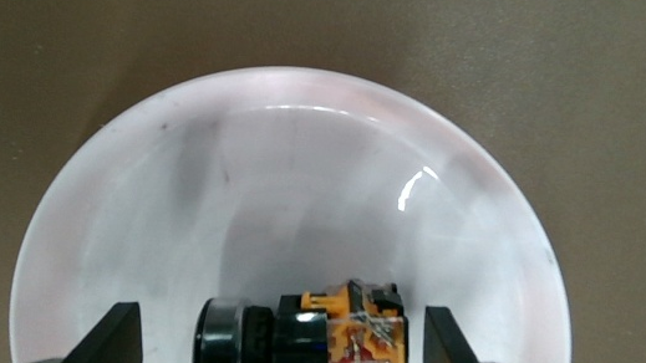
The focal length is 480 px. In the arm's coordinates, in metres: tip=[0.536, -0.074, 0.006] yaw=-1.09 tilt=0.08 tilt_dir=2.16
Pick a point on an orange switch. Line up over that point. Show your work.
Orange switch: pixel (316, 356)
Spot straight below the gripper: (287, 317)
Gap right in the picture ≈ 0.012 m
Gap up in the picture ≈ -0.004 m
Picture right, in the arm's axes = (cos(yaw), sin(yaw)) = (cos(-1.09), sin(-1.09)) = (0.462, -0.887)
Picture up, in the arm's axes = (-sin(yaw), cos(yaw)) = (0.887, 0.462)
Move = gap right · picture right + gap up · picture up = 0.012 · (0.462, -0.887) + (-0.004) · (0.887, 0.462) = (0.002, -0.012) m
Target = tip + move = (0.536, -0.074) + (0.002, -0.012) = (0.538, -0.086) m
Length of the move = √(0.002² + (-0.012)²) = 0.012 m
Lined up before moving (within 0.02 m)? 0.012 < 0.02, so yes
